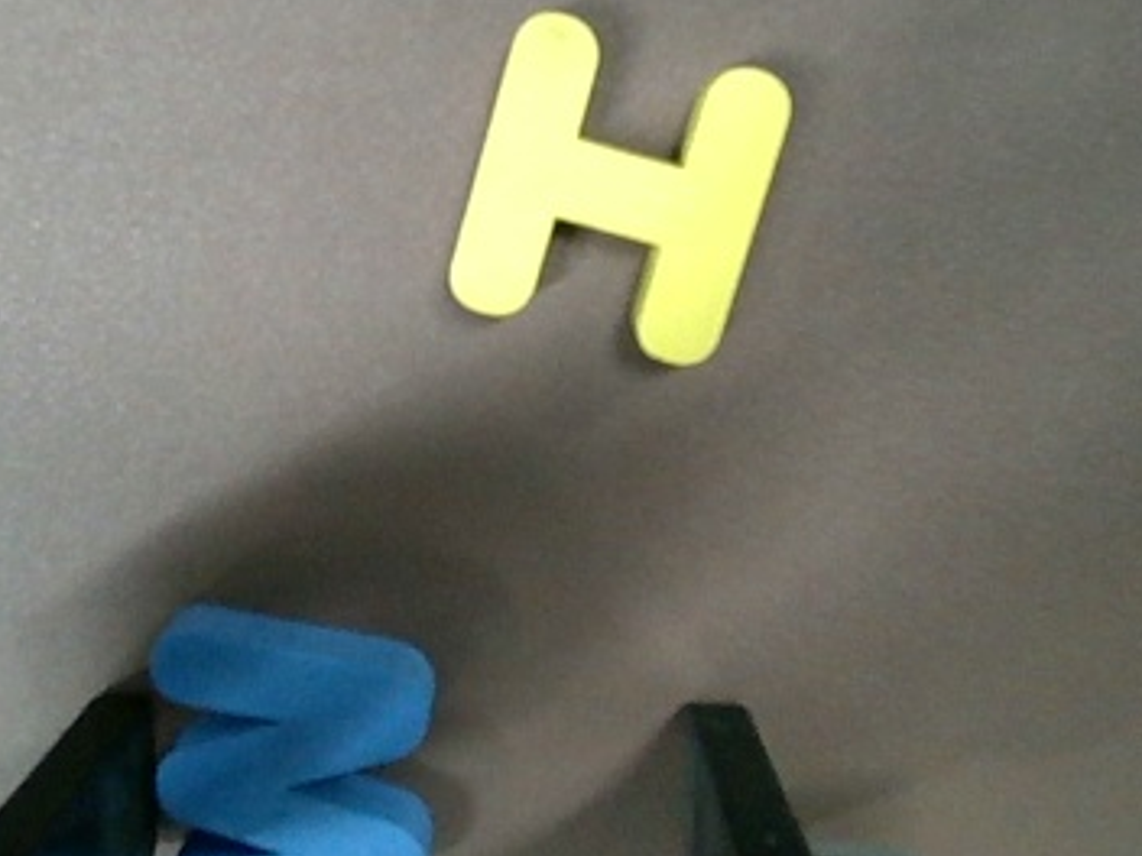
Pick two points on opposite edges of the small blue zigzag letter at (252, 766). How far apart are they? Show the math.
True span: about 2.7 cm
Edge pixels: (161, 770), (394, 760)
Span in pixels = sqrt((394 - 161)^2 + (770 - 760)^2) = 233 px
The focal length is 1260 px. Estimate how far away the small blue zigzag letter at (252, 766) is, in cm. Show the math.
Distance = focal length * true span / span in pixels = 1260 * 2.7 / 233 = 14.6 cm
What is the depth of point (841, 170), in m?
0.135
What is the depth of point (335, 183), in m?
0.136
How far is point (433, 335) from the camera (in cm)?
13.9
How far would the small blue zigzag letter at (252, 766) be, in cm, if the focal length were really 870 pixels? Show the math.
Distance = focal length * true span / span in pixels = 870 * 2.7 / 233 = 10.1 cm
